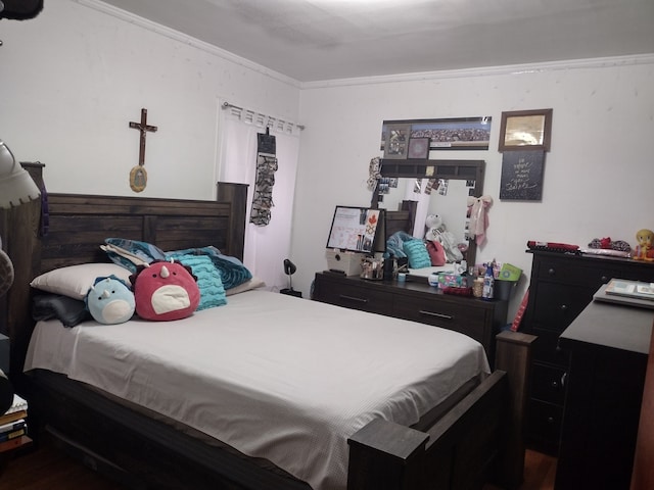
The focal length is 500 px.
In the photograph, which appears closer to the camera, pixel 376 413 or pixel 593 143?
pixel 376 413

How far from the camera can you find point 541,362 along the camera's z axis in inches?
117

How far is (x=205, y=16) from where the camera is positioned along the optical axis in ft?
9.36

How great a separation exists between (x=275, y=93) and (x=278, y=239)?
1206 millimetres

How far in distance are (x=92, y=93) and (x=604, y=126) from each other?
3088 mm

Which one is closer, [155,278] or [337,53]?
[155,278]

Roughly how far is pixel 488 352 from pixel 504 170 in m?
1.24

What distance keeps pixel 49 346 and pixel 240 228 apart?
1562mm

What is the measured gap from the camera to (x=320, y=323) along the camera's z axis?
2.58 metres

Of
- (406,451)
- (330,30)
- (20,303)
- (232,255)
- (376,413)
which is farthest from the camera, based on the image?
(232,255)

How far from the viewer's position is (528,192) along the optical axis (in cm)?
334

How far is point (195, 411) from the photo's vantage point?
1794mm

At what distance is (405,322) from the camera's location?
2.72 metres

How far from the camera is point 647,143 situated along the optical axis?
299cm

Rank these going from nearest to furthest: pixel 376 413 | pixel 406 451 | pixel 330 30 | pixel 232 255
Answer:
pixel 406 451 < pixel 376 413 < pixel 330 30 < pixel 232 255

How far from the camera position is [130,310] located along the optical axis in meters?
2.38

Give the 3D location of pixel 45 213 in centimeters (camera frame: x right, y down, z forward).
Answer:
(-140, -16, 248)

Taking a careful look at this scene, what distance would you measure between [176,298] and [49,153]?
108 cm

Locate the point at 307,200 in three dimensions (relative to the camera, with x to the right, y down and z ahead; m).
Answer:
(-0.17, -0.39, 4.36)

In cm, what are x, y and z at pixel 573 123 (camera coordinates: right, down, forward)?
(159, -79, 321)

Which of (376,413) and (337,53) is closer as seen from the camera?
(376,413)

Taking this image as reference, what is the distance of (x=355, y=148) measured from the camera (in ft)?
13.4

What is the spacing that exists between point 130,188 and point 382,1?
1832 millimetres
